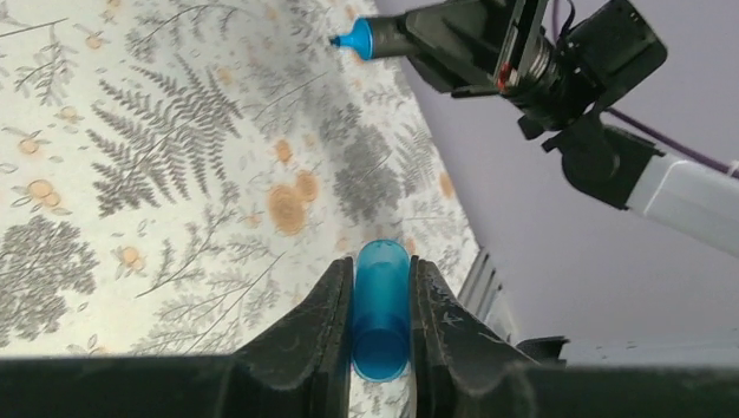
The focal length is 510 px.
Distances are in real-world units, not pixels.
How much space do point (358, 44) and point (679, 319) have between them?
27.64 inches

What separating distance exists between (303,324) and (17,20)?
0.30 metres

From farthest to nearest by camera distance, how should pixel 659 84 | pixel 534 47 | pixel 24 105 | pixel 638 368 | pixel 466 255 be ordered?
pixel 466 255, pixel 659 84, pixel 534 47, pixel 24 105, pixel 638 368

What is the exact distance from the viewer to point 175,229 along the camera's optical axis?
1.130ft

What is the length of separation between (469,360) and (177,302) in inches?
11.54

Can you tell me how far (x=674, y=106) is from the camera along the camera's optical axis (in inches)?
25.25

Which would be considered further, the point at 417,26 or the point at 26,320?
the point at 417,26

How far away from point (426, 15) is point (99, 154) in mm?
224

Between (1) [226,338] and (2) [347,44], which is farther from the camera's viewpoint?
(1) [226,338]

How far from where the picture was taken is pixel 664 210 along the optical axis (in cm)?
40.2

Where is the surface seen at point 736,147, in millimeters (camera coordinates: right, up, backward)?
(475, 80, -628)

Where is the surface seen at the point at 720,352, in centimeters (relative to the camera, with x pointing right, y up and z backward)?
(29.3, -12.0, -40.5)

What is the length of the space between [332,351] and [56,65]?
0.31 metres

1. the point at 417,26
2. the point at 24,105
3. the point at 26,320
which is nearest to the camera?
the point at 26,320

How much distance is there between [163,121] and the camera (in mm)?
361

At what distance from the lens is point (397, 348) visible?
0.11 m

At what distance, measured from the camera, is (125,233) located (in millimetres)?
314

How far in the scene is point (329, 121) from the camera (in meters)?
0.54

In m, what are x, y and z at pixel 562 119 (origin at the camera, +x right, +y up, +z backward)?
(0.168, 0.077, -0.432)

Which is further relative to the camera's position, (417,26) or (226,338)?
(226,338)

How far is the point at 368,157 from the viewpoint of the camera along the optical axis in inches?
23.02

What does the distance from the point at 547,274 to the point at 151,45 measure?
2.164 feet

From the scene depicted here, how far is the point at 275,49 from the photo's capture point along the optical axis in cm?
49.3
